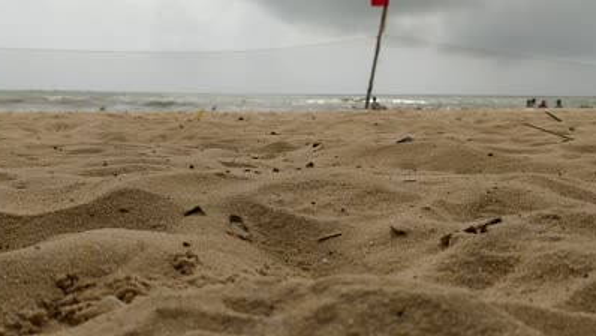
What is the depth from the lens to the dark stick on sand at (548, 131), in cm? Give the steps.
Edges: (524, 122), (569, 141)
Physical size across the view ≈ 27.3 cm
Size in pixels = √((569 - 524)² + (141 - 122)²) = 49 px
Focal length ≈ 650 px
Depth = focal length × physical size / size in pixels = 650 × 27.3 / 49 = 362.1 cm
